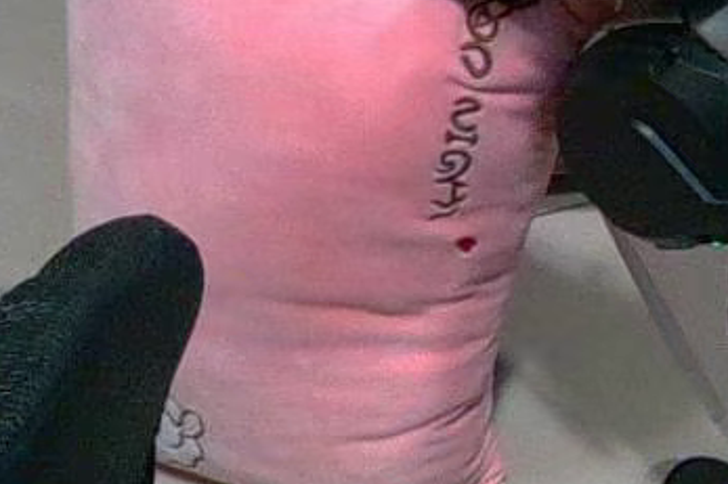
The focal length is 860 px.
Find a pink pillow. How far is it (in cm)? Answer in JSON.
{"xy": [307, 107], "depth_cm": 35.2}
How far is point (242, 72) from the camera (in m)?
0.353
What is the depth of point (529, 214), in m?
0.401
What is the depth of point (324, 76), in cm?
34.7
